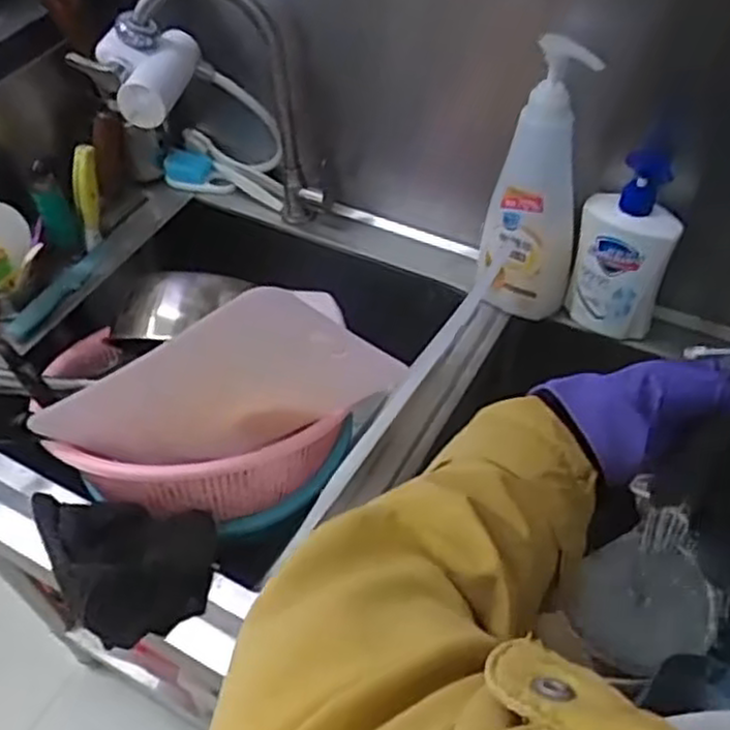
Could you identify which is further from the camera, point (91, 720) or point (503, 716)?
point (91, 720)

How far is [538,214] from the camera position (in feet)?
2.485

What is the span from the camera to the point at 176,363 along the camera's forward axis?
2.058 ft

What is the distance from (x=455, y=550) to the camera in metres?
0.321

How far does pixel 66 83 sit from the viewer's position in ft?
3.150

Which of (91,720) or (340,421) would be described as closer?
(340,421)

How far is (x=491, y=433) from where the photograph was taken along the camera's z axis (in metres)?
0.422

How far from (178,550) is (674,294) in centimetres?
55.2

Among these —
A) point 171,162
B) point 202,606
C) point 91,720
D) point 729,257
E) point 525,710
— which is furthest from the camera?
point 91,720

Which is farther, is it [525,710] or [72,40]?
[72,40]

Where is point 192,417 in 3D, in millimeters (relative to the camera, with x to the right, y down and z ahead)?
(-157, 48, 710)

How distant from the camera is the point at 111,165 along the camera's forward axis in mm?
1073

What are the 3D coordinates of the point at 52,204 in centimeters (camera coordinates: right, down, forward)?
(-35.7, -18.4, 88.6)

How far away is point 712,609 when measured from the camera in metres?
0.739

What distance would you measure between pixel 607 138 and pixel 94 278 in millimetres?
586

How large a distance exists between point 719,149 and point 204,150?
65.3 cm

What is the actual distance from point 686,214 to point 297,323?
0.390 metres

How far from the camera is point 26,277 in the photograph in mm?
857

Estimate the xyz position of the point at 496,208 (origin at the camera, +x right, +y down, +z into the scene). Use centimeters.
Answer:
(13.3, -15.8, 78.3)

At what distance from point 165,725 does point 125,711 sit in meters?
0.075

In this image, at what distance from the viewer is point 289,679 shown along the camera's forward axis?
8.39 inches

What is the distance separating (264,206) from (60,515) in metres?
0.508

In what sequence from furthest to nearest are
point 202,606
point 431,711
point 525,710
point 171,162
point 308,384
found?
point 171,162, point 308,384, point 202,606, point 431,711, point 525,710
